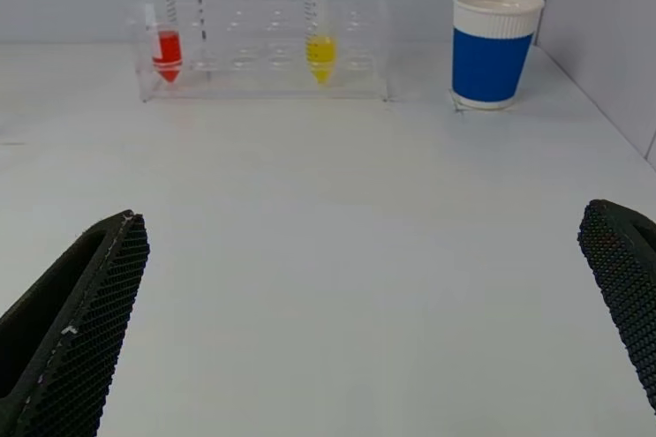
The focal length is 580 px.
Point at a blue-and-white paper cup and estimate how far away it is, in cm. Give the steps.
Position in the image: (493, 11)
Edges: (453, 48), (528, 49)
Size in pixels = √((528 - 453)² + (49 - 48)²) = 75 px
True size ≈ 6.3 cm
Depth = focal length · true size / size in pixels = 580 · 6.3 / 75 = 48.7 cm
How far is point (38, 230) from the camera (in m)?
0.374
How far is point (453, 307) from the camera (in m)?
0.315
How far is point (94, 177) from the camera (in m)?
0.428
